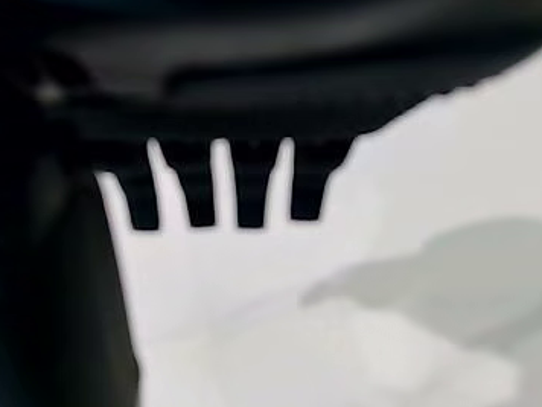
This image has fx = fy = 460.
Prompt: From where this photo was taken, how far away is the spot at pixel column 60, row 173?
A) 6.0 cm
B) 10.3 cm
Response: A

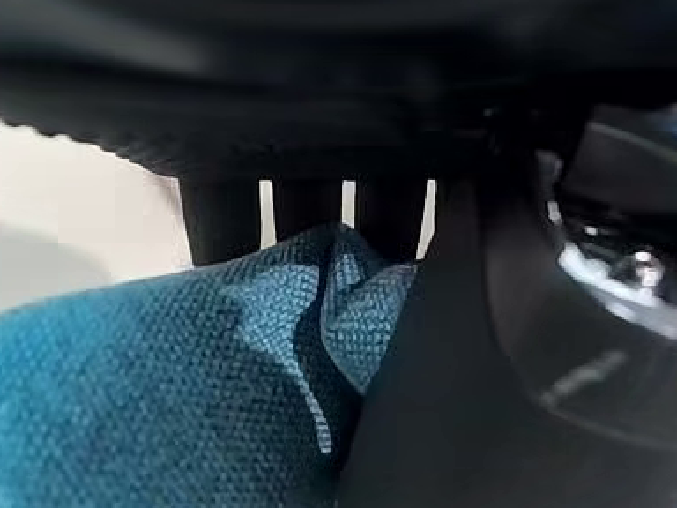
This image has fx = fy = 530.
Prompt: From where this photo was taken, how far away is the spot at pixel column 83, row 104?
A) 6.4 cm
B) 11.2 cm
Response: A

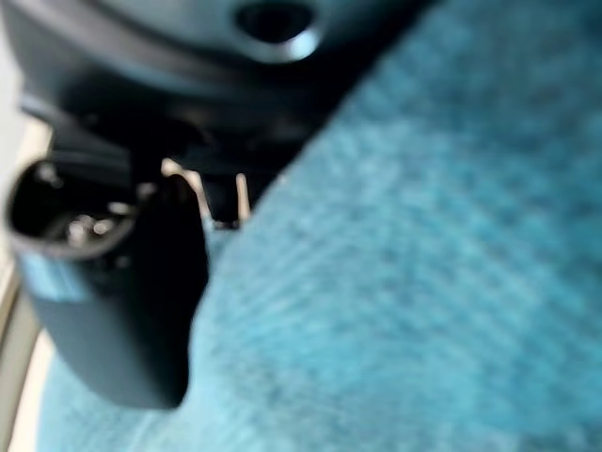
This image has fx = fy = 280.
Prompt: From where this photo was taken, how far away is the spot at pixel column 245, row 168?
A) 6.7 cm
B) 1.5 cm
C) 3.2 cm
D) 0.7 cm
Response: A

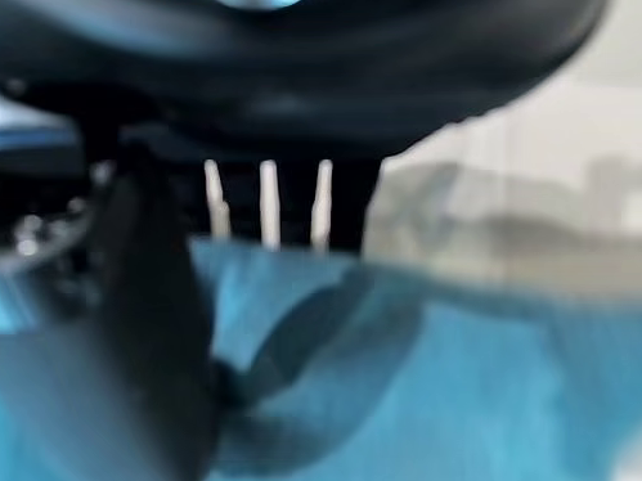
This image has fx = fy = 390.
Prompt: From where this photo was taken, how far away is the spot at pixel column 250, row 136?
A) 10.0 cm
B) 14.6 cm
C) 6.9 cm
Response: C

